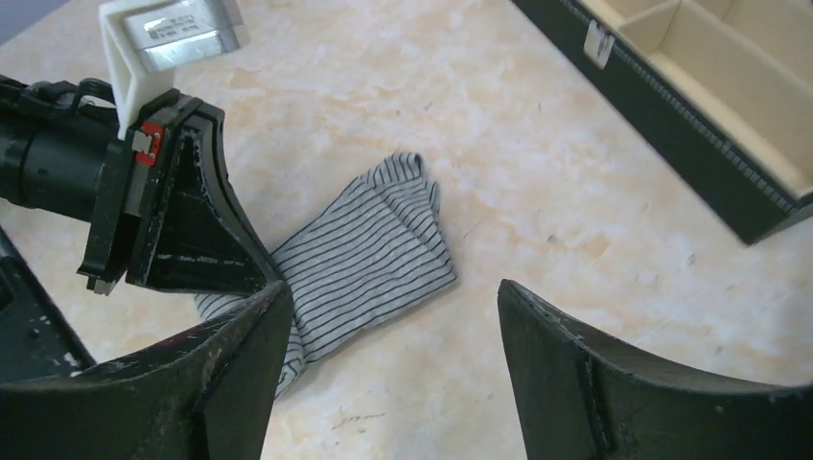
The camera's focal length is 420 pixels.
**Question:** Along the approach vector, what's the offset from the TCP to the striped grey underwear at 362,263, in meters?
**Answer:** 0.085 meters.

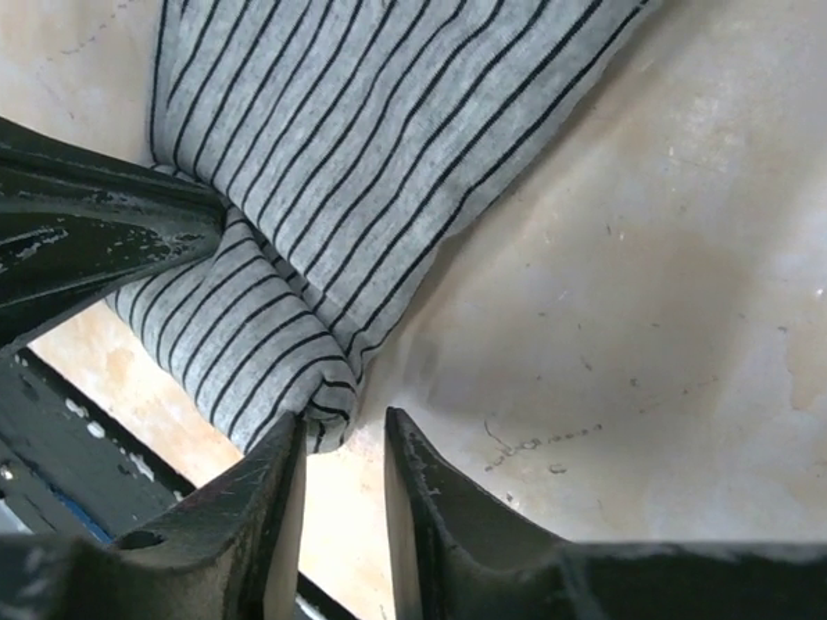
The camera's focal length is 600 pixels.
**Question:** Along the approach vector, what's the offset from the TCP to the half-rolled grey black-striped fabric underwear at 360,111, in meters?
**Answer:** 0.038 meters.

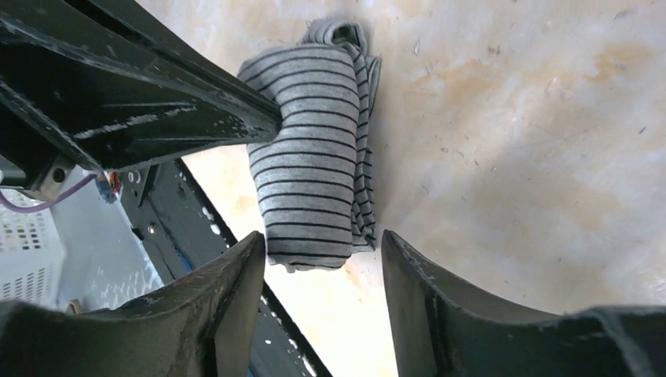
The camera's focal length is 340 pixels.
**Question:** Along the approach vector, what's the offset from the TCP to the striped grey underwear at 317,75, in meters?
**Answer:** 0.053 meters.

